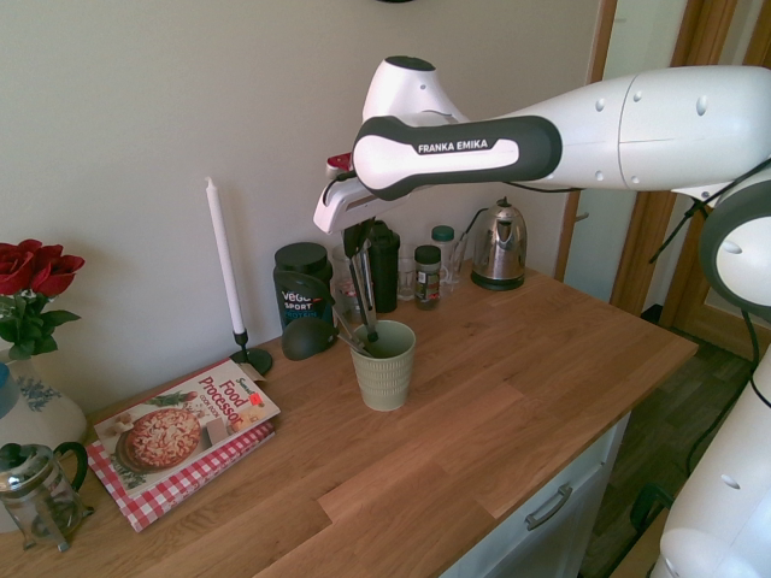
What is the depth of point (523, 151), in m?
0.463
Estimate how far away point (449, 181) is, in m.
0.523
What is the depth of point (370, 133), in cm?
56.0
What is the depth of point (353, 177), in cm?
70.2
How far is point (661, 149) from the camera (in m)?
0.410
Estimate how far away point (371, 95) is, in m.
0.645
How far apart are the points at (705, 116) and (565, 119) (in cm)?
11.2
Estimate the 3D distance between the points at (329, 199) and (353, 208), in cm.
5.1
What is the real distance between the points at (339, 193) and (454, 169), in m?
0.229
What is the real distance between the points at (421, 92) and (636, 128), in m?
0.287
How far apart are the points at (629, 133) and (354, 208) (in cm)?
41.2
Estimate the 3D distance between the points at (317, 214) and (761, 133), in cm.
53.2
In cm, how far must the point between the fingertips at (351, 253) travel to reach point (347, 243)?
3.0
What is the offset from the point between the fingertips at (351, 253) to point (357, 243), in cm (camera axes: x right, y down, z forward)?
1.3, -1.5, -3.1
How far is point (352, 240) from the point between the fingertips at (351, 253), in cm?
4.7
